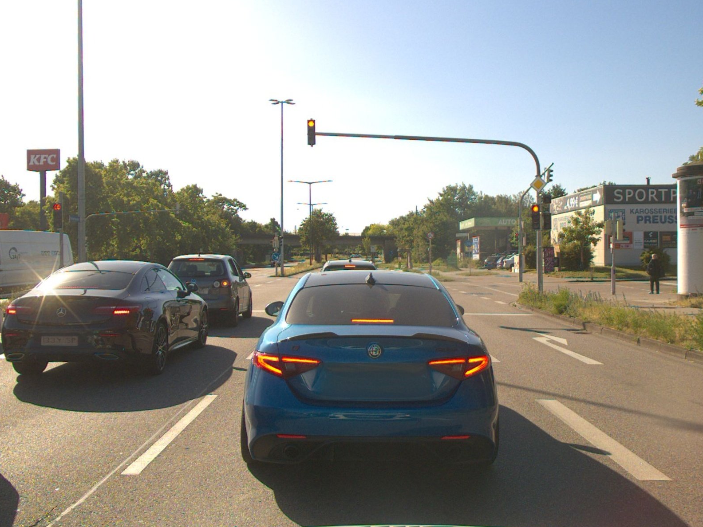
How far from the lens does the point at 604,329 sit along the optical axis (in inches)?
623

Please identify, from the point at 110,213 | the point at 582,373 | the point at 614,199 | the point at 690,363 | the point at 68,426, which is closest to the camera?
the point at 68,426

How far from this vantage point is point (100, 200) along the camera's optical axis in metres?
71.9

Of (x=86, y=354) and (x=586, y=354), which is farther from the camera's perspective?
(x=586, y=354)

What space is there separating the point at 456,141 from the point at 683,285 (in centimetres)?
866

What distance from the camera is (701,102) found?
25430 millimetres

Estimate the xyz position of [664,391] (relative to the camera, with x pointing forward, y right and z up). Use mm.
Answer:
(8651, 3820, -1497)

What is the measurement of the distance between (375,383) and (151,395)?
4323mm

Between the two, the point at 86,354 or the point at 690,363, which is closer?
the point at 86,354

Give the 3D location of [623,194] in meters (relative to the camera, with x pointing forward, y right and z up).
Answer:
(54.75, 21.02, 5.08)

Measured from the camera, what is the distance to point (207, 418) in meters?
6.94

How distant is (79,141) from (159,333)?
61.0ft

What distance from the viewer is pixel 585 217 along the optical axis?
52796 millimetres

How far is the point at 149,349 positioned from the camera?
29.5 ft

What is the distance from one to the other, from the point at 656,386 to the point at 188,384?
5.82 m

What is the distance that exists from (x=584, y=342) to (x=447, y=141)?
1221 cm

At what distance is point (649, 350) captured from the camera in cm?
1282

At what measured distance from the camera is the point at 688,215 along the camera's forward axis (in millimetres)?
22398

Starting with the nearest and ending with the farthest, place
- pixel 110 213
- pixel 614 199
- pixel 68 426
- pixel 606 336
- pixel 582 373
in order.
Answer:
1. pixel 68 426
2. pixel 582 373
3. pixel 606 336
4. pixel 614 199
5. pixel 110 213

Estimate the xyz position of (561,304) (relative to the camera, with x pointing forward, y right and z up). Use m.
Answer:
(19.64, 5.79, -1.09)

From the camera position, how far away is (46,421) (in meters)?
6.83

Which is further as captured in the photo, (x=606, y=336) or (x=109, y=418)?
(x=606, y=336)

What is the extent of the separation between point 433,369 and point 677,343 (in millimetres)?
9512
